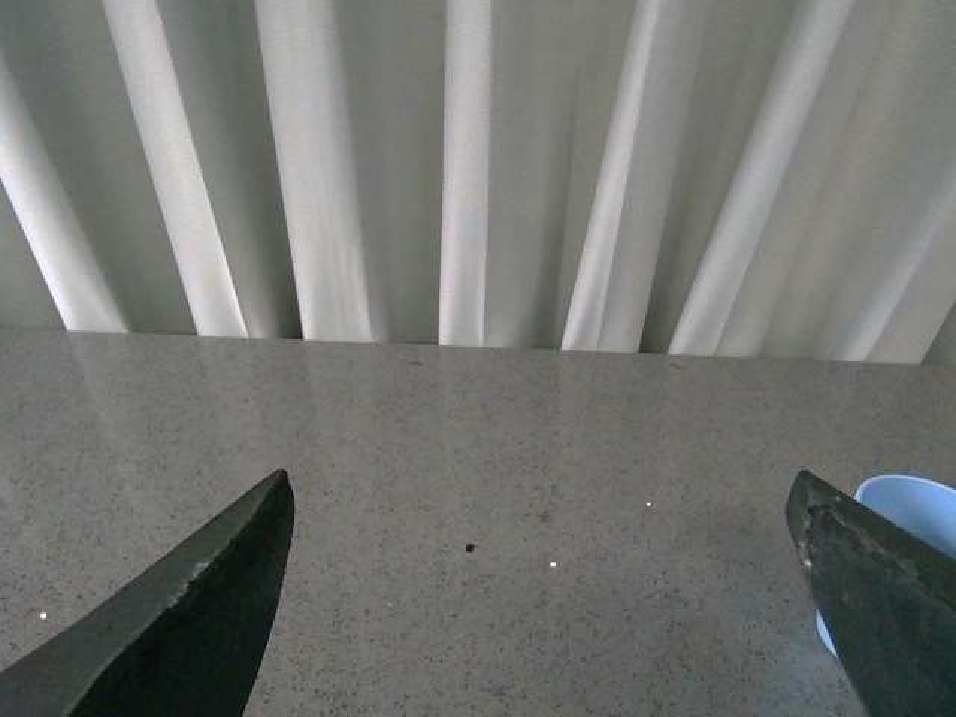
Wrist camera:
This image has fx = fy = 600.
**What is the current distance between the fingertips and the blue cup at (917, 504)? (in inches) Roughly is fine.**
14 inches.

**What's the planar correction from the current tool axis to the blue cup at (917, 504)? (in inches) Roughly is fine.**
10 inches right / 7 inches down.

